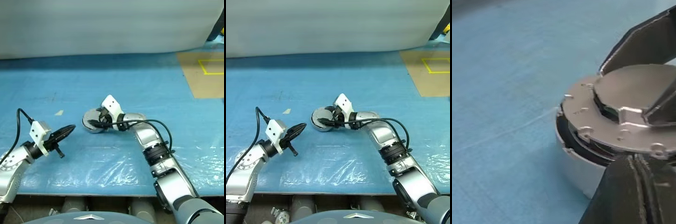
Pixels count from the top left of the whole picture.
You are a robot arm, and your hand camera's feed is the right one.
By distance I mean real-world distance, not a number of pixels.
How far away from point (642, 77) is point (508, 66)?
17.2 cm

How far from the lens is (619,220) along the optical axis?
0.064 m

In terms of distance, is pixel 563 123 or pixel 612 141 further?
pixel 563 123

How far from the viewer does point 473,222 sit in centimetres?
17.3

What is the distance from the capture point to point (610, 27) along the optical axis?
36.7 centimetres

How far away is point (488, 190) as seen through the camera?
191 mm

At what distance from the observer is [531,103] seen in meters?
0.261

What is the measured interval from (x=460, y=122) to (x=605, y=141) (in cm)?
14.5

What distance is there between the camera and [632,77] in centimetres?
17.7

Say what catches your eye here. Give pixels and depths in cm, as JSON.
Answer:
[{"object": "round grey motor housing", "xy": [580, 175], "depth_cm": 15.9}]

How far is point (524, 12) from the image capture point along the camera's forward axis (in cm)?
44.1

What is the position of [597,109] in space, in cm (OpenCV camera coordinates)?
(1.7, -0.1, 16.6)

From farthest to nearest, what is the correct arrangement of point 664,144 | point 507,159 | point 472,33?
point 472,33 > point 507,159 > point 664,144

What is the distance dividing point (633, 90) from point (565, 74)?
134mm

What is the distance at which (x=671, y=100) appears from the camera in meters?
0.134

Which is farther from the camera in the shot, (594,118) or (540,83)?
(540,83)

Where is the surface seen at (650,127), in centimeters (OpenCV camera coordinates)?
(4.0, 0.7, 14.7)
